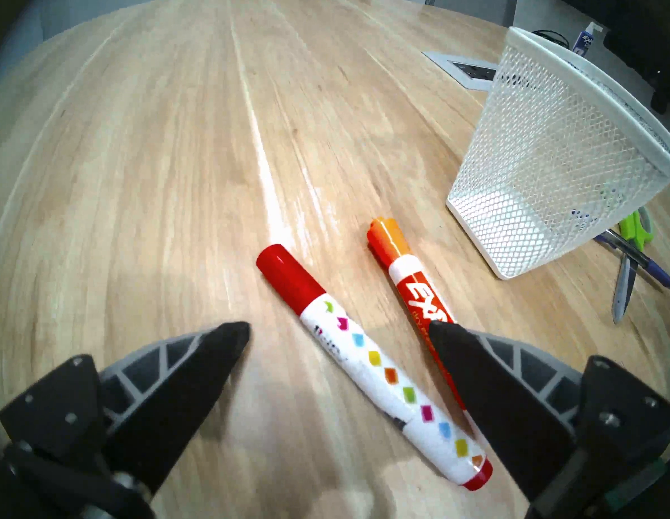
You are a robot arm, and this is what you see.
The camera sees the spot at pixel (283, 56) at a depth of 288 mm.
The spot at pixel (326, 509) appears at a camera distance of 91 mm.
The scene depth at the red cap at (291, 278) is 124 mm.
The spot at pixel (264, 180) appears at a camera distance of 176 mm.
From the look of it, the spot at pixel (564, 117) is 88 mm from the camera.
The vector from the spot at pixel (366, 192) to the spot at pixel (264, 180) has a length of 68 mm.
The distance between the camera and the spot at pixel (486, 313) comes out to 145 mm.
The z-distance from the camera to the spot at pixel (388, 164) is 202 mm.
